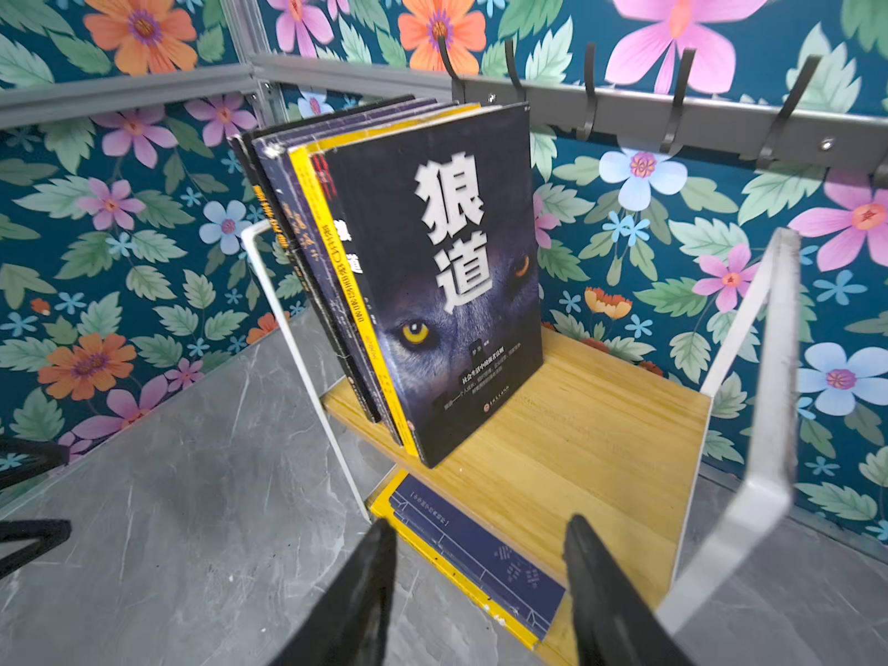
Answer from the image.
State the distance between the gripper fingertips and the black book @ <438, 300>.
6.6 inches
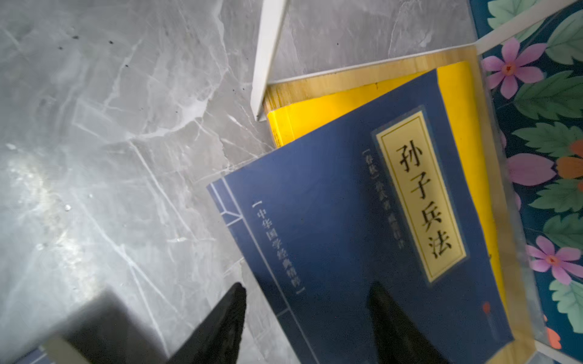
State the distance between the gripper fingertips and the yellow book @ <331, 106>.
3.7 inches
